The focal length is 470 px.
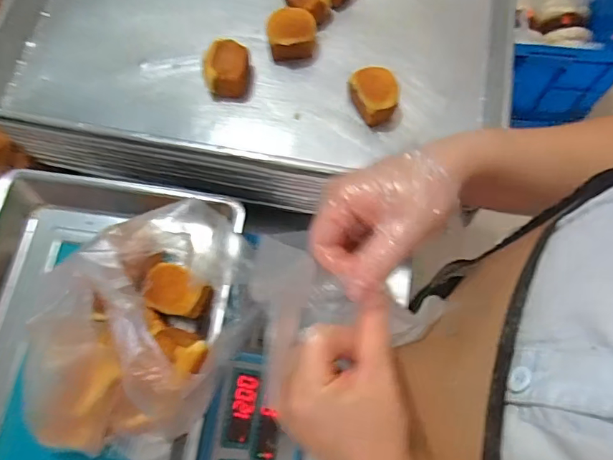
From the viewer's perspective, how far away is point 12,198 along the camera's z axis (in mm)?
522

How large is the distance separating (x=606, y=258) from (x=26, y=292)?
548 millimetres

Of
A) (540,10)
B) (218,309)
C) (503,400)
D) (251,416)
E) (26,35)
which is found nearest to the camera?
(503,400)

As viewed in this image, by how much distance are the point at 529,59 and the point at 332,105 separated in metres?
0.71

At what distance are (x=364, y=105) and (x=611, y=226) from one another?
1.174ft

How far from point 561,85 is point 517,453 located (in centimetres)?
114.8

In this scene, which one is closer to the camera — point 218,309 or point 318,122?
point 218,309

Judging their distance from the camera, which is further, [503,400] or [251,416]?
[251,416]

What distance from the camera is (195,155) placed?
0.52 metres

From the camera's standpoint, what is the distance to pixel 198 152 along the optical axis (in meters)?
0.51

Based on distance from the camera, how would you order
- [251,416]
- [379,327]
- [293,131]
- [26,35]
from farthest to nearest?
[26,35], [293,131], [251,416], [379,327]

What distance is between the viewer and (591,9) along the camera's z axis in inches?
48.42

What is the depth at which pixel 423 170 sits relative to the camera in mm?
305

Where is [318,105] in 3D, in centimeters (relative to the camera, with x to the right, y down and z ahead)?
(1.4, -15.1, 57.5)

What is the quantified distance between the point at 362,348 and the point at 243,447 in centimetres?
26.4

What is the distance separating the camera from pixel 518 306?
0.24m

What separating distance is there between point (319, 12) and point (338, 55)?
6.5 centimetres

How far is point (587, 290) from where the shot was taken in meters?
0.21

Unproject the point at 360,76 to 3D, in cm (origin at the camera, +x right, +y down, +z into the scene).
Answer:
(6.0, -17.2, 53.1)

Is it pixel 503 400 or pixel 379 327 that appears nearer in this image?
pixel 503 400

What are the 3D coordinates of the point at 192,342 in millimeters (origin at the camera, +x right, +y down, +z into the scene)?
(-103, 101, 428)

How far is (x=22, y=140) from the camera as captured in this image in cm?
57.3

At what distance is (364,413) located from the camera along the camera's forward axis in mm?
290
